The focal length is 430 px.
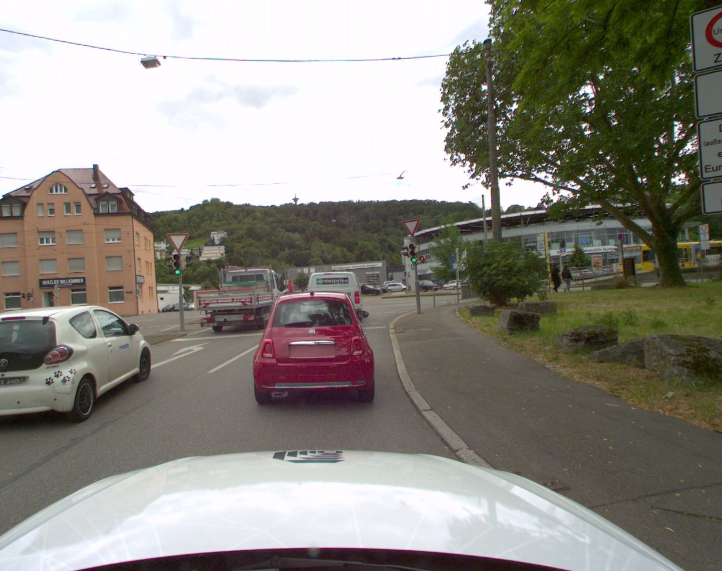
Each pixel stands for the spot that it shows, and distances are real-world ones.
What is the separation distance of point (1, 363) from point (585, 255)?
75041 millimetres

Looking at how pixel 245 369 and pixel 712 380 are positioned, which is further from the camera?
pixel 245 369

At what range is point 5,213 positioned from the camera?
4266 cm

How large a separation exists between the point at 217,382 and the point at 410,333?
6.28m

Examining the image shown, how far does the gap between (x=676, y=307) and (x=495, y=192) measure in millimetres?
8328

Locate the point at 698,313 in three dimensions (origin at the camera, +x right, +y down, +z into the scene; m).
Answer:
(7.89, 0.67, 11.45)

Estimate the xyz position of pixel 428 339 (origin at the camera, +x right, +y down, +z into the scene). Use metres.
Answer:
(1.55, 1.29, 10.73)

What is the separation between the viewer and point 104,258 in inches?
1783

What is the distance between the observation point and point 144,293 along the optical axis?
51.2 meters

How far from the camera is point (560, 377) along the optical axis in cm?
644

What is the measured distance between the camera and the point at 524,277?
16.4 m

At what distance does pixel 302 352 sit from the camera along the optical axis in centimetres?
519

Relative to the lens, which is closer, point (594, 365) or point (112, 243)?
point (594, 365)

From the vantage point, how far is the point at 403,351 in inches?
361

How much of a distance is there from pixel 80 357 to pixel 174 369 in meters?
3.39

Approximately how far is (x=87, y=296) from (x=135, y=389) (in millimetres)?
46775

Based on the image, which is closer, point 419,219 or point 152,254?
point 419,219

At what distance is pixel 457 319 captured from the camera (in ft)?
47.5

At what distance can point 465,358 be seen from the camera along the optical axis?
814 centimetres

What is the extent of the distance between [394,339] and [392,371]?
342 centimetres

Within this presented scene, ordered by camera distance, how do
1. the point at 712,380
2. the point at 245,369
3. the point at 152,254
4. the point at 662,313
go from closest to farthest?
1. the point at 712,380
2. the point at 245,369
3. the point at 662,313
4. the point at 152,254

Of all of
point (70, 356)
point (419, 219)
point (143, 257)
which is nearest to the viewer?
point (70, 356)

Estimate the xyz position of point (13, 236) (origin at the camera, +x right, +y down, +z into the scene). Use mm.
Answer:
(-38947, -5441, 42746)
